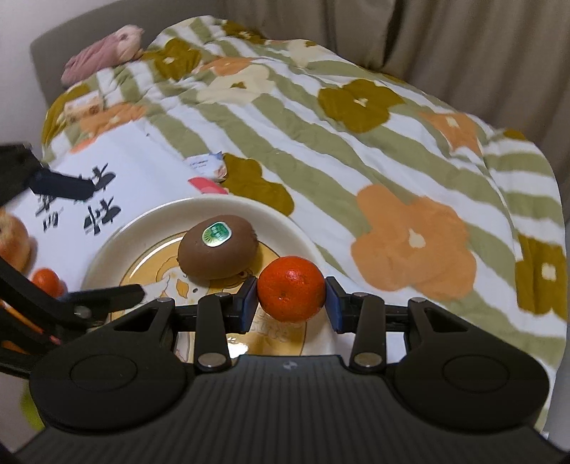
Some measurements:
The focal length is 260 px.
depth of the surface at x=255, y=252
In centimetres, please. Round it. Use a full sentence.
The range from the camera to the surface at x=255, y=252 is 19 cm.

depth of the surface at x=444, y=231
In centimetres, please. Round it. Use a full sentence.
The range from the camera to the surface at x=444, y=231 is 45 cm.

depth of the surface at x=118, y=62
In centimetres, please. Round it. Use a full sentence.
The range from the camera to the surface at x=118, y=62 is 76 cm.

depth of the surface at x=95, y=118
In centimetres, please. Round it. Use a full sentence.
The range from the camera to the surface at x=95, y=118 is 67 cm.

